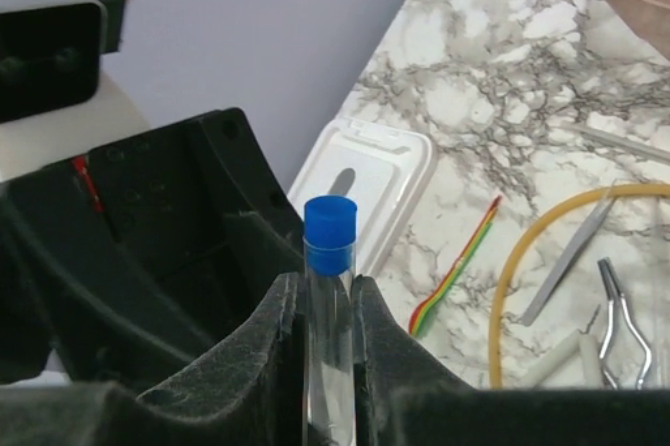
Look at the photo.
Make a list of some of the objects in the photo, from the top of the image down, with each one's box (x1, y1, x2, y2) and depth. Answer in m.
1. white plastic tray: [289, 117, 437, 276], 0.599 m
2. metal tweezers: [520, 185, 614, 326], 0.410 m
3. metal tweezers: [597, 258, 653, 390], 0.373 m

